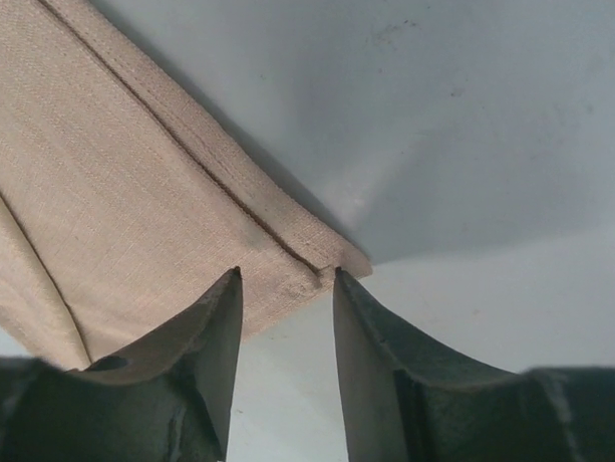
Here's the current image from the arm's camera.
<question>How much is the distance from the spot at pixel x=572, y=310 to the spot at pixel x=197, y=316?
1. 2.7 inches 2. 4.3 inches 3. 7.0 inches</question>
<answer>2. 4.3 inches</answer>
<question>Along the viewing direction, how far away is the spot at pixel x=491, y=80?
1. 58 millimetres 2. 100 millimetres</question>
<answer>2. 100 millimetres</answer>
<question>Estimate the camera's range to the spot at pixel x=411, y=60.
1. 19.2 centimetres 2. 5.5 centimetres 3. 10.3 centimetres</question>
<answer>3. 10.3 centimetres</answer>
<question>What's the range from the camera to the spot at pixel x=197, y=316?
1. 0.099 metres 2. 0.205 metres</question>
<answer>1. 0.099 metres</answer>
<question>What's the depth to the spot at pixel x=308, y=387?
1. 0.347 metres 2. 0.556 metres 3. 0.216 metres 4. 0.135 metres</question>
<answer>3. 0.216 metres</answer>
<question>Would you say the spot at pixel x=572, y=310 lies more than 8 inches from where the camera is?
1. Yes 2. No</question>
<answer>2. No</answer>
